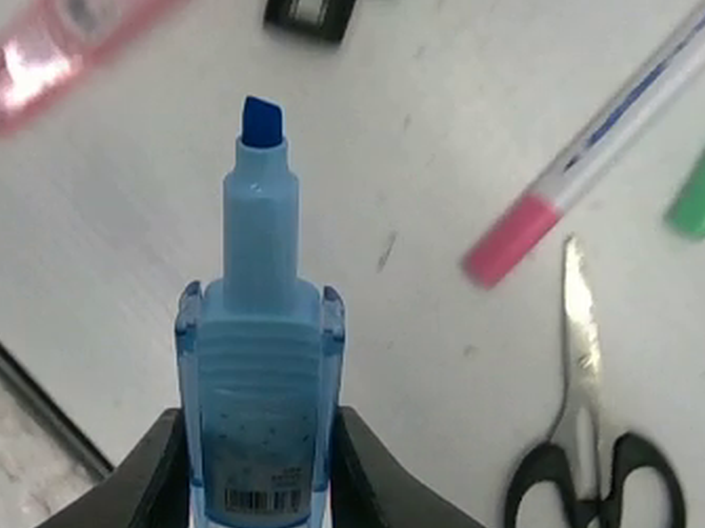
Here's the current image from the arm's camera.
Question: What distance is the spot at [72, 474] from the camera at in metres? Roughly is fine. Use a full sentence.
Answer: In this image, the depth of the spot at [72, 474] is roughly 0.26 meters.

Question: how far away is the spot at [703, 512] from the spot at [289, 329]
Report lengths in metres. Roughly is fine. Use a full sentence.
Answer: The estimated distance from the spot at [703, 512] to the spot at [289, 329] is 0.23 meters.

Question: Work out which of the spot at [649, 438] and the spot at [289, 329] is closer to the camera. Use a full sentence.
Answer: Of the spot at [649, 438] and the spot at [289, 329], nearest the camera position is the spot at [289, 329].

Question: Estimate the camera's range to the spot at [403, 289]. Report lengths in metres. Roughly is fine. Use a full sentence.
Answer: The z-distance from the camera to the spot at [403, 289] is 0.26 meters.

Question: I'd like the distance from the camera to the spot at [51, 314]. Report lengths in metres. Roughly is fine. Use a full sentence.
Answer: The camera is separated from the spot at [51, 314] by 0.26 meters.

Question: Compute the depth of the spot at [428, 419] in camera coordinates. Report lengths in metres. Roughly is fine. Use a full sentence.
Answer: The spot at [428, 419] appears at a camera distance of 0.27 meters.

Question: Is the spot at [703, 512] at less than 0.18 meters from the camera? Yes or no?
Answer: no

